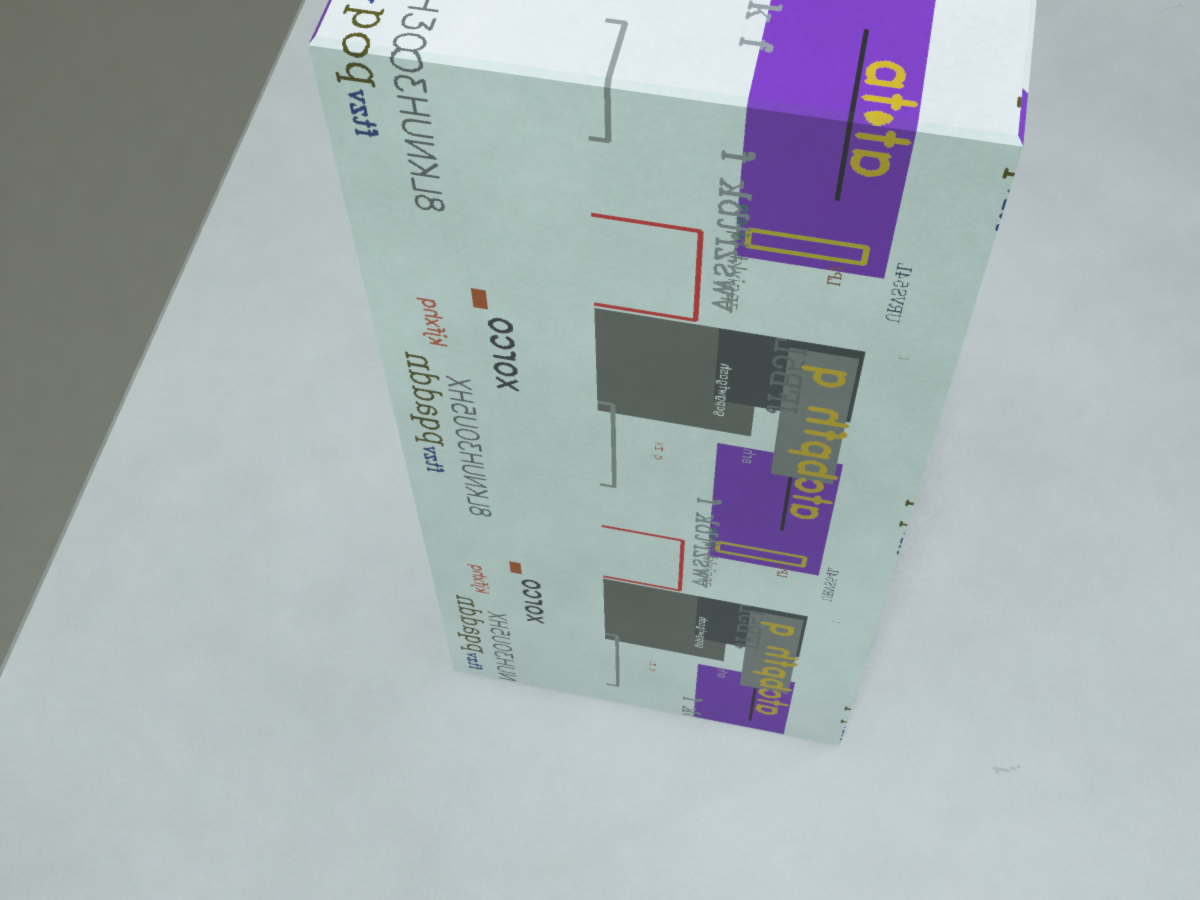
Query: Tell me the distance from the viewpoint to the box @ (672, 317). Use inches. Format: JSON
Result: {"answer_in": 8.1}
Query: Tell me the distance from the viewpoint to point (843, 582). Use inches. Format: JSON
Result: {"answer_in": 10.1}
Query: Tell me the distance from the viewpoint to point (525, 717). Use inches. Format: JSON
Result: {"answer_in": 12.6}
